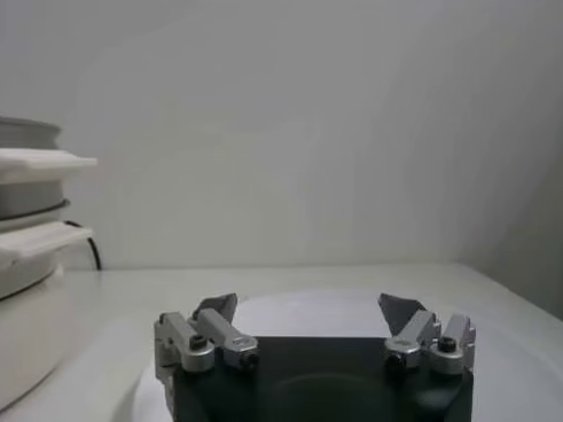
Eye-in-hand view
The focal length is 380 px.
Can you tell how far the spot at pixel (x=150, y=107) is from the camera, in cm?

Roughly 61.7 cm.

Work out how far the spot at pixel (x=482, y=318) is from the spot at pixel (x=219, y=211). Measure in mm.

Roughly 425 mm in a straight line.

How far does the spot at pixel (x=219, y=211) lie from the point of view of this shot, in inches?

About 25.6 in.

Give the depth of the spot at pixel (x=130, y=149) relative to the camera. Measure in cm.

62.9 cm, roughly.

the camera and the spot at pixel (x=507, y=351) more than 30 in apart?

no

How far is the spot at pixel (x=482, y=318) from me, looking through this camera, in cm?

I'd say 44.4 cm.

